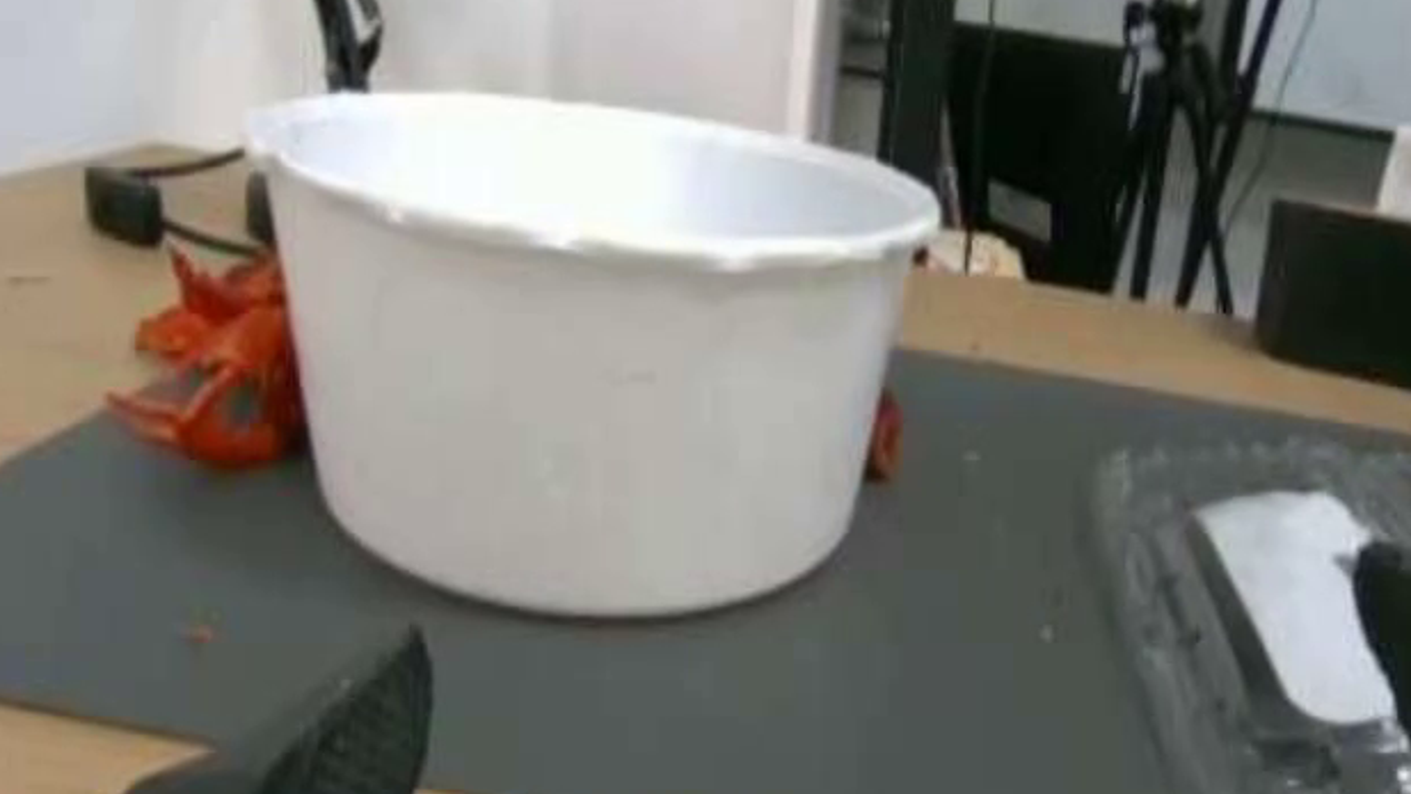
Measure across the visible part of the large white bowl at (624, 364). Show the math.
Actual size ≈ 17.4 cm
Endpoints: (297, 329), (876, 392)
Size in pixels = √((876 - 297)² + (392 - 329)²) = 582 px
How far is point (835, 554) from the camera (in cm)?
38.9
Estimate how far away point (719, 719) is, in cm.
29.7
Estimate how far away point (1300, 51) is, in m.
2.44
